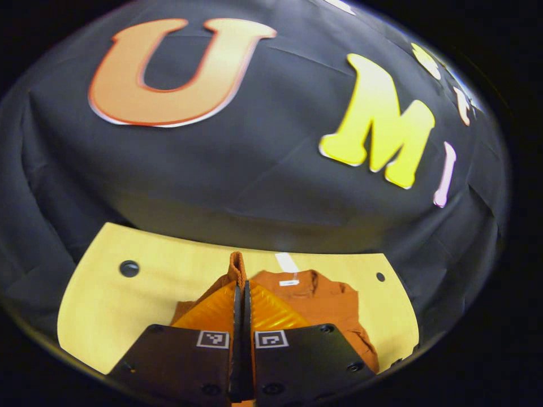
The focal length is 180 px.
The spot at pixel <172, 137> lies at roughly twenty-four centimetres from the camera.
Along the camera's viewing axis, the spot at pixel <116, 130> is twenty centimetres out.
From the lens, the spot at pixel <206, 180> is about thirty centimetres away.
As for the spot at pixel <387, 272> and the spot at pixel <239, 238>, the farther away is the spot at pixel <387, 272>.
